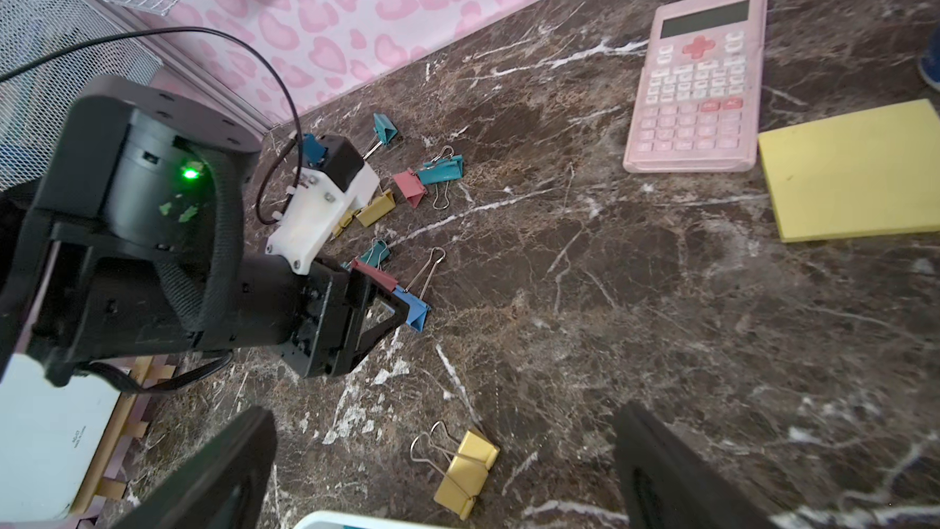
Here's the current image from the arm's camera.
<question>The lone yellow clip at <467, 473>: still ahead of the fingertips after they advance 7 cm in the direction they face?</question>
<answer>Yes.</answer>
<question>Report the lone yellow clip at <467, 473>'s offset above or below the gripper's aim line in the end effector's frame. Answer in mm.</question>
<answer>Down: 180 mm.</answer>
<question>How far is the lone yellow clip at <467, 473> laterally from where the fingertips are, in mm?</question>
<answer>Right: 20 mm.</answer>
